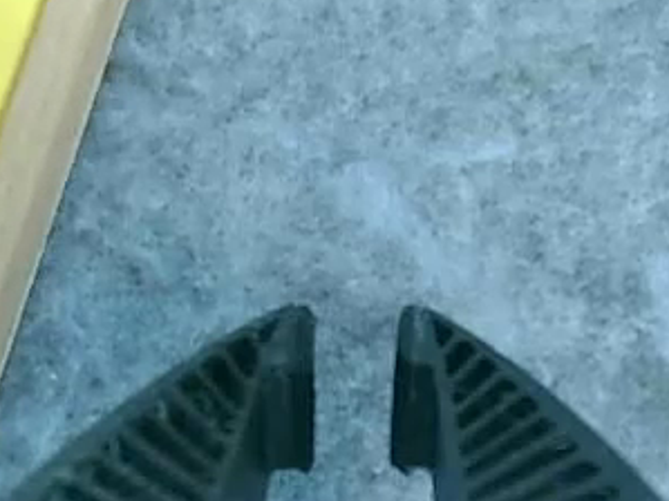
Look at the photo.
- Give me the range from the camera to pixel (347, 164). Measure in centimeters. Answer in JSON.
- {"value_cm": 15.7}
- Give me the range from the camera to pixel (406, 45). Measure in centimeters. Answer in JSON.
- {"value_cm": 16.0}
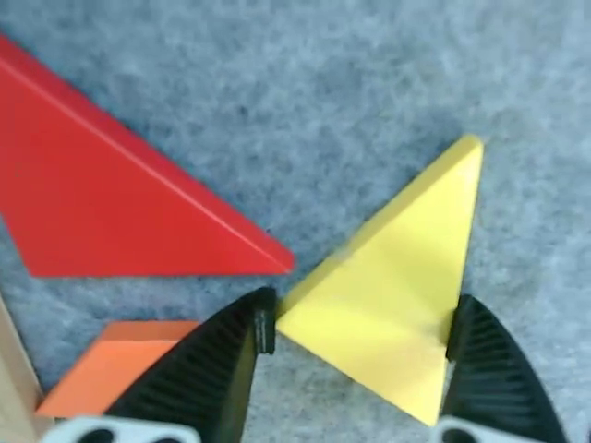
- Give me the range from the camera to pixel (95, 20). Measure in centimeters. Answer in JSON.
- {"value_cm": 8.6}
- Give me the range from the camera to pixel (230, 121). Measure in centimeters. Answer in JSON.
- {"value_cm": 9.5}
